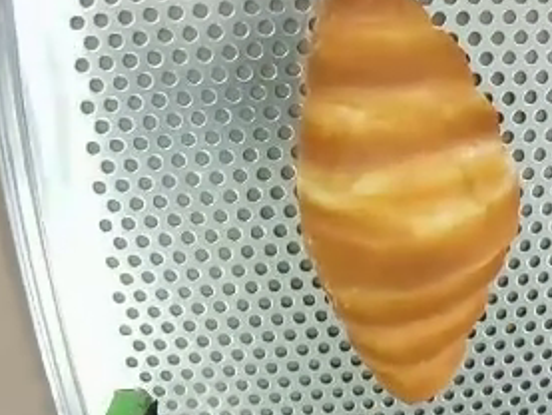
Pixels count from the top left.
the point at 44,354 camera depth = 0.256 m
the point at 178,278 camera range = 0.257 m
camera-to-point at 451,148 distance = 0.198 m
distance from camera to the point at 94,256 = 0.253 m
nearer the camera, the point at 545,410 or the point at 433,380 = the point at 433,380
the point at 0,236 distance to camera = 0.254 m
